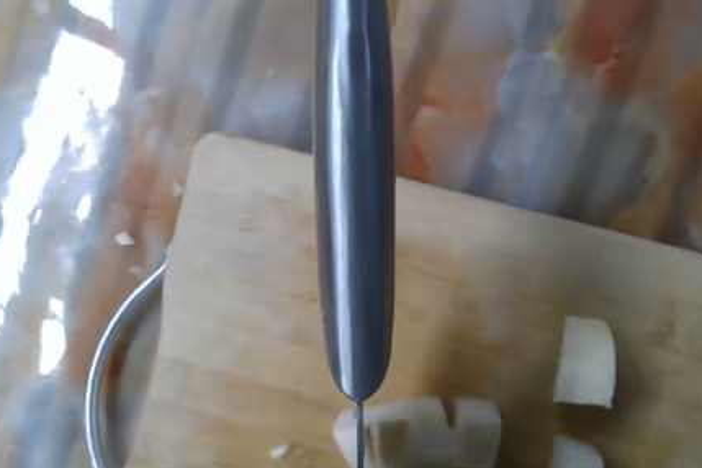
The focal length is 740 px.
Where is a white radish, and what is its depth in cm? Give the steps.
Pixel: (477, 416)
Endpoints: (455, 434), (499, 436)
Size in pixels = sqrt((499 - 455)^2 + (436 - 434)^2) = 44 px
Real size ≈ 1.7 cm
Depth = focal length * real size / size in pixels = 740 * 1.7 / 44 = 28.6 cm
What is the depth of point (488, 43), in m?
0.31
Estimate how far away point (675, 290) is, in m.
0.29
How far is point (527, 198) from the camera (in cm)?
31.1
